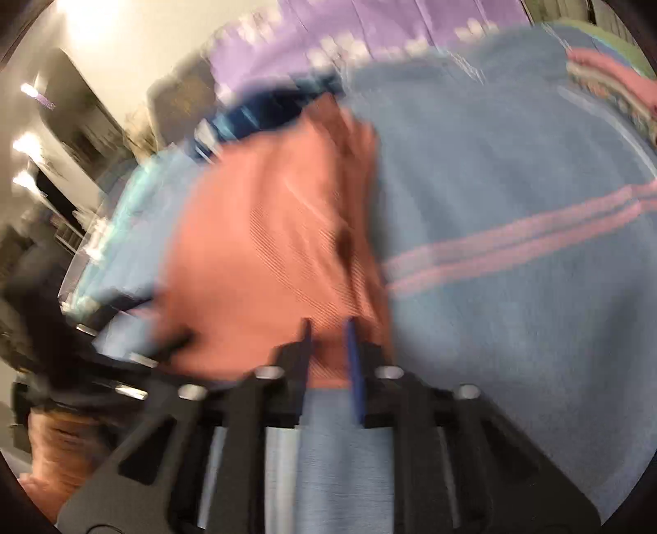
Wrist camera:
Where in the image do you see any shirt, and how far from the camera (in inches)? (262, 254), 6 inches
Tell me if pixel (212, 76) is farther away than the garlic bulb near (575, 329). The camera can't see the garlic bulb from here.
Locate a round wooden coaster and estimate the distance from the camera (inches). I don't see the round wooden coaster anywhere in the frame.
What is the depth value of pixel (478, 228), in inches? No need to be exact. 5 inches
